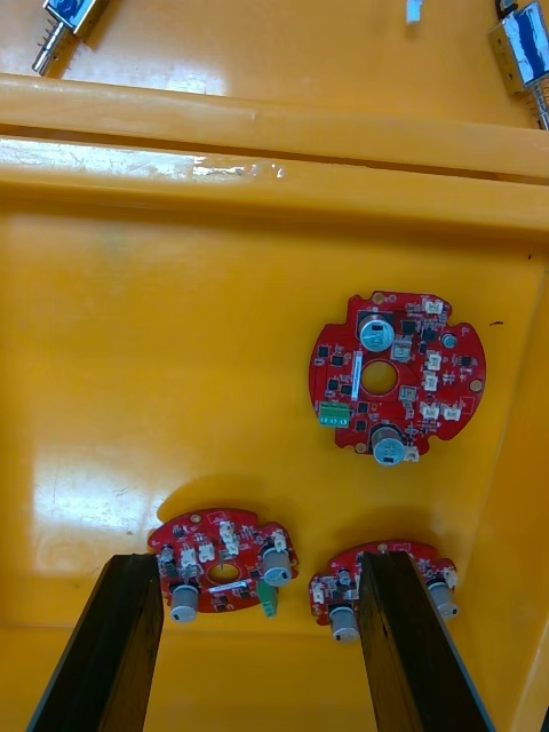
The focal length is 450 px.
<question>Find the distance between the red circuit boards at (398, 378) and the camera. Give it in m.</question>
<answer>0.237 metres</answer>
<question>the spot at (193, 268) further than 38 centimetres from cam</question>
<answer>no</answer>
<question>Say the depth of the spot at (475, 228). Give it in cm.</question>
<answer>17.5 centimetres</answer>
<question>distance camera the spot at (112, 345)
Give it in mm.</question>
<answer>239 millimetres</answer>
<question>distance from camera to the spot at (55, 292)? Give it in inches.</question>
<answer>9.0 inches</answer>
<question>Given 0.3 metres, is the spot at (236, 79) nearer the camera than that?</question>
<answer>yes</answer>
